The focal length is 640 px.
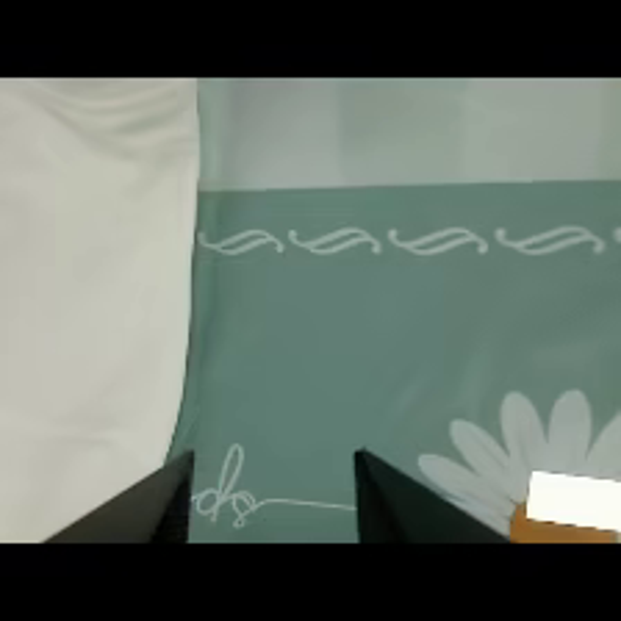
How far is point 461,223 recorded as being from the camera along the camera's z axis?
0.733ft

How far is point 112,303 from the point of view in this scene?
276 millimetres

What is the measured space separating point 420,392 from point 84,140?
16.5 centimetres

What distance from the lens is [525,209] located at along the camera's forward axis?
216mm

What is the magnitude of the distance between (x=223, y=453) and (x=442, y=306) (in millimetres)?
121

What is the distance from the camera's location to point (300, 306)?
0.253 m

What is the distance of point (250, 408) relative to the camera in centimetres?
27.9

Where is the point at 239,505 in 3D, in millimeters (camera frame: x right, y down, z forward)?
(-14, 77, 303)

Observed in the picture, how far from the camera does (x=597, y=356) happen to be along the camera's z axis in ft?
0.755

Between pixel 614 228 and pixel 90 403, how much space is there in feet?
0.753

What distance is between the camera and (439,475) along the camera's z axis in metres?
0.267

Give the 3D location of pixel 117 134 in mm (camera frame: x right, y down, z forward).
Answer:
(-58, -80, 243)

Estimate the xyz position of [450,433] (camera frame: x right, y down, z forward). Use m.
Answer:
(0.073, 0.036, 0.258)

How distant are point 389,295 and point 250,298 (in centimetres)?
5.5

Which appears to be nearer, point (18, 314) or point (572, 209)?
point (572, 209)

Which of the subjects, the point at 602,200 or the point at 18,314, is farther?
the point at 18,314

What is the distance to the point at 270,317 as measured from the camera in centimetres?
25.8

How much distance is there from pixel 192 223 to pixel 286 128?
0.053m

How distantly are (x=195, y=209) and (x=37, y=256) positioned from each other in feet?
0.258

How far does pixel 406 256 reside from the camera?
0.233 metres
